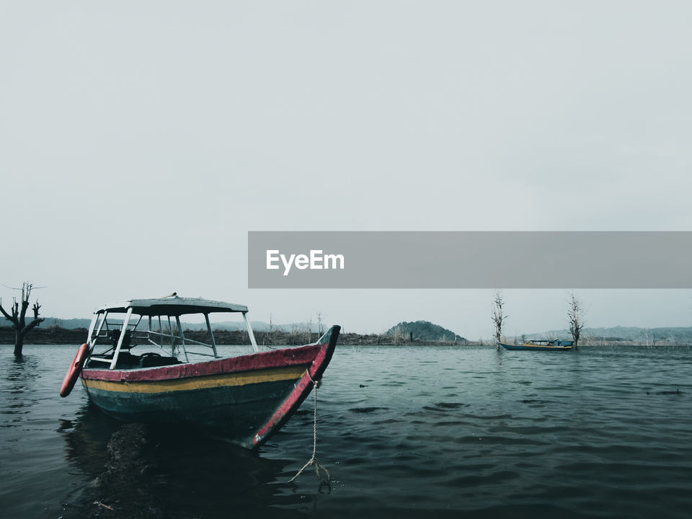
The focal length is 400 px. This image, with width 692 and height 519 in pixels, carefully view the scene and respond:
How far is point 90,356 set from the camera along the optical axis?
39.3ft

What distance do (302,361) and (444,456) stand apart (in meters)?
2.83

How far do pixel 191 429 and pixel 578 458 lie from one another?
6888 millimetres

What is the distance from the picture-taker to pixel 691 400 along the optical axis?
33.6 ft

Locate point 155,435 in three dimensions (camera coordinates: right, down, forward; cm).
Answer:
(-381, 361, 857)

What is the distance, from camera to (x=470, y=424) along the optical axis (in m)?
8.49

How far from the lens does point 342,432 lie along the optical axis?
8436 mm

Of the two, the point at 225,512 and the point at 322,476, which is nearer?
the point at 225,512

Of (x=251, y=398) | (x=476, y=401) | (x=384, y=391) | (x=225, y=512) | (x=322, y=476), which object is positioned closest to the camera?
(x=225, y=512)

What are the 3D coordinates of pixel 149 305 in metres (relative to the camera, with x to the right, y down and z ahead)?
(-4.11, 1.01, 8.99)

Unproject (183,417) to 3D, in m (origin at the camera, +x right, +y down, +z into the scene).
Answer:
(-2.99, 3.00, 7.85)

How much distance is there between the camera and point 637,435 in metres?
7.03

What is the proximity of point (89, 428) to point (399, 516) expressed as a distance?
8176mm

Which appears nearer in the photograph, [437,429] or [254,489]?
[254,489]

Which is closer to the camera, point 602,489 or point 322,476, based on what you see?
point 602,489

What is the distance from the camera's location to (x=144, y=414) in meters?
8.56

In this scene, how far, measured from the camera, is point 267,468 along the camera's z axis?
626 cm

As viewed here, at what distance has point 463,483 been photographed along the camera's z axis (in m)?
5.25

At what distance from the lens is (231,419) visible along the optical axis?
730 cm

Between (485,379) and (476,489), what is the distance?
12415mm

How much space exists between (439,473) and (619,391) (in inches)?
405

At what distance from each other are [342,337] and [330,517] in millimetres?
58500

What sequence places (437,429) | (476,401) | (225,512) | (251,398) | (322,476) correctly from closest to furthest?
(225,512) → (322,476) → (251,398) → (437,429) → (476,401)
